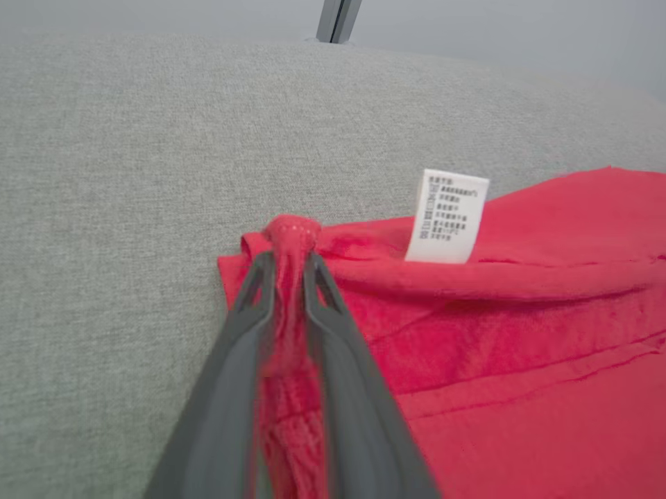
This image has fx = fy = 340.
camera to the white label at (446,216) distance pls About 0.124 m
Looking at this photo, what's the depth of pixel (331,62)? About 0.280 m
Quick one: depth of pixel (384,148)? About 0.214 m
How much more distant from the viewpoint is pixel (498,59) than pixel (74,106)? About 0.547 m
I'm trying to tell which is farther from the camera, pixel (515,56) or pixel (4,244). Pixel (515,56)
Find the distance between pixel (173,74) and the camera. About 0.214 m
